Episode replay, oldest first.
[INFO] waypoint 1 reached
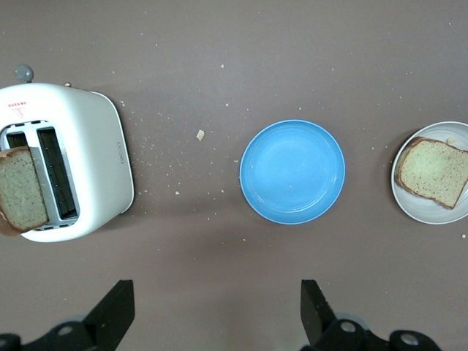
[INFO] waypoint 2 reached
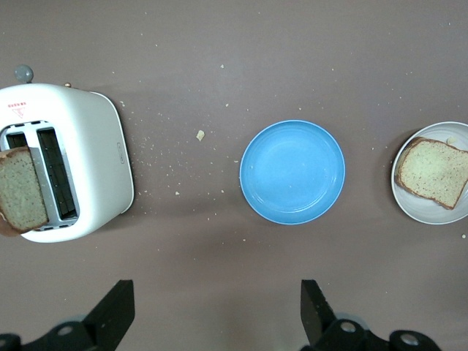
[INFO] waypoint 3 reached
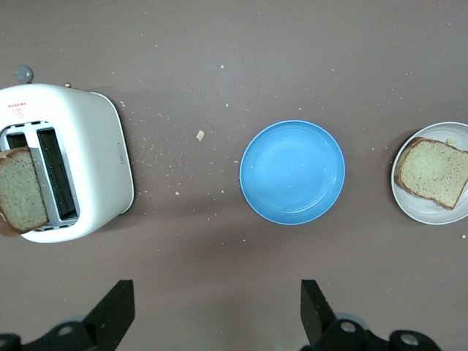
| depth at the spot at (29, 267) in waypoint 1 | 58.0 centimetres |
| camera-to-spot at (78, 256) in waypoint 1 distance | 57.8 centimetres |
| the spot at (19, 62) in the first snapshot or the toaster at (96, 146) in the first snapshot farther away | the spot at (19, 62) in the first snapshot |
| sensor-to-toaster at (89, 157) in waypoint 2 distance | 39.8 centimetres |
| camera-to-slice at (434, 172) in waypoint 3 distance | 53.6 centimetres |
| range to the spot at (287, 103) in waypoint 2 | 53.3 centimetres |
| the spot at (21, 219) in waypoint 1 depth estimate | 35.4 centimetres |
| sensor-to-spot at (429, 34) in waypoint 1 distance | 51.6 centimetres |
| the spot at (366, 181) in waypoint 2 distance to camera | 56.1 centimetres |
